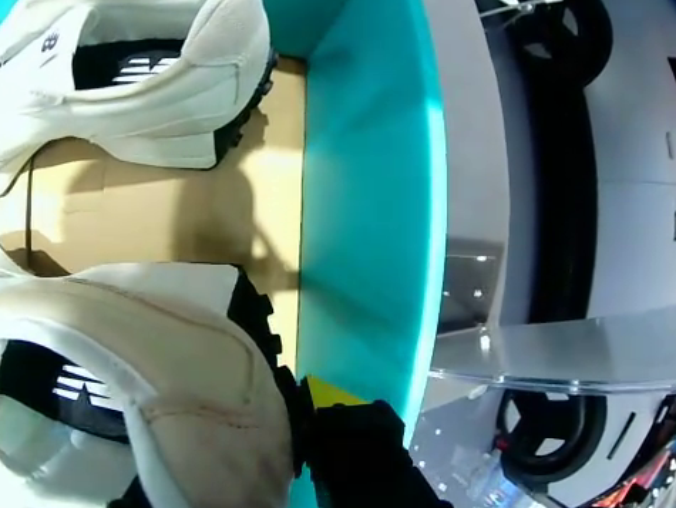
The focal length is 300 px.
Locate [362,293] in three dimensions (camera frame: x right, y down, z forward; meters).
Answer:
(0.012, 0.019, 0.143)

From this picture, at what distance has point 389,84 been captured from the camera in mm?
119

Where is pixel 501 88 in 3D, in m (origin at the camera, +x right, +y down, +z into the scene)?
(0.248, -0.237, 0.344)

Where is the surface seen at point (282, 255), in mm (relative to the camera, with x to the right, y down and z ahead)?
(-40, 1, 214)

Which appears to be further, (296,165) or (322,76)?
(296,165)

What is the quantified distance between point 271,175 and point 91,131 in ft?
0.42

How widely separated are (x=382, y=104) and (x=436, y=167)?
0.151ft

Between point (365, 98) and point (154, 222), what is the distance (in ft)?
0.50

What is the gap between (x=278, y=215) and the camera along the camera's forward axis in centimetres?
21.1

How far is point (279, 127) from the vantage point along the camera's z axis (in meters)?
0.21

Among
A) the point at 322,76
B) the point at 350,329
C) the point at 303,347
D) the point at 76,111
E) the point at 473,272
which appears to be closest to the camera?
the point at 76,111

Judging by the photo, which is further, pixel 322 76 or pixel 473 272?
pixel 473 272

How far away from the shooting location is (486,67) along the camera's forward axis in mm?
326

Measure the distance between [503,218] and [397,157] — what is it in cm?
29.4

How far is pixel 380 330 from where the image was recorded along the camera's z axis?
128 mm

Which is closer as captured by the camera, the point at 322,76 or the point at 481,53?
the point at 322,76

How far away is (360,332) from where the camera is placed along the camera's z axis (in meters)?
0.14

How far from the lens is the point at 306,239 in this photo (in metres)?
0.21

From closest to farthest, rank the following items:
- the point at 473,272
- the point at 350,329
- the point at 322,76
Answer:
the point at 350,329, the point at 322,76, the point at 473,272

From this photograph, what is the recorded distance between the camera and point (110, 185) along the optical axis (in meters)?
0.16

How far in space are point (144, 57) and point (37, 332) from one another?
0.516 ft

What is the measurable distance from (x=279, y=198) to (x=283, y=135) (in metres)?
0.05

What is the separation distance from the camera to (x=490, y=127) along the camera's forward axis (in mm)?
327
